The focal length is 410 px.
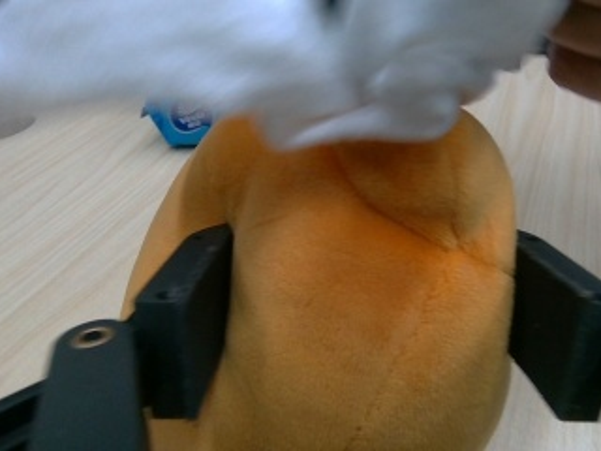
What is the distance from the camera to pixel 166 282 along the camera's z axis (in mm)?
72

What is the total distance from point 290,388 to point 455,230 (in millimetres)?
42

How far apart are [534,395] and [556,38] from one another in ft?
0.424

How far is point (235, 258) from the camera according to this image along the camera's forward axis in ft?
0.286

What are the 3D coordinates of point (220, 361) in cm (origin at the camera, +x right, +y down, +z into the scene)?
(-1.6, 2.8, 8.4)

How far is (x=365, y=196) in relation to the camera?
79 millimetres

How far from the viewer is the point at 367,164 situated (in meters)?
0.079

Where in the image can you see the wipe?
[235, 57]

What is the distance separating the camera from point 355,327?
73 mm

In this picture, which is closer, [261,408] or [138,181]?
[261,408]

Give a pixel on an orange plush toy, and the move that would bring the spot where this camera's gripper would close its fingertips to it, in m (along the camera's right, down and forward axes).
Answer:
(348, 311), offset (-0.007, 0.008, -0.039)

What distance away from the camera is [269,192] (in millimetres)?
85

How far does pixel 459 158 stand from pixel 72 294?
0.735ft

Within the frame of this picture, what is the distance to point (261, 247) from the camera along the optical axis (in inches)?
3.22

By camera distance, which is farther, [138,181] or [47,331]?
[138,181]

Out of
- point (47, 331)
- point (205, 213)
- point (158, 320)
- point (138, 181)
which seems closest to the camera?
point (158, 320)

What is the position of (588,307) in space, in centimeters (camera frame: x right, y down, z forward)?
(4.7, 1.3, 6.4)

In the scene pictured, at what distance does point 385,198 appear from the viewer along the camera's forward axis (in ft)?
0.254

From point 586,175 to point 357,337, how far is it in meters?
0.242
